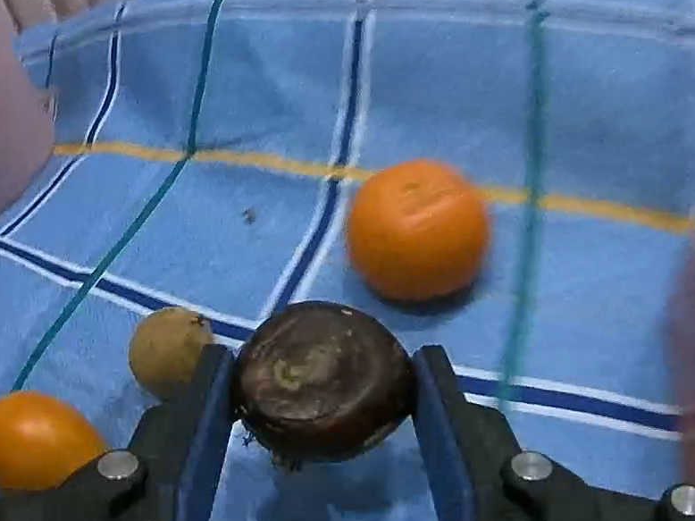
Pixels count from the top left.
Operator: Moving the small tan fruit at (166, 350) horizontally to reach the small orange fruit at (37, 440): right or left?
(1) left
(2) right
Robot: 1
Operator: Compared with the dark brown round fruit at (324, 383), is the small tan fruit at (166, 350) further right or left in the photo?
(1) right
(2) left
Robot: 2
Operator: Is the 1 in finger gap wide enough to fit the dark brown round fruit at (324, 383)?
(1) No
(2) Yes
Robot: 1
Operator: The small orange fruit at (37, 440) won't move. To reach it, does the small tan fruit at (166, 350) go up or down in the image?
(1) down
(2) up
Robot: 1
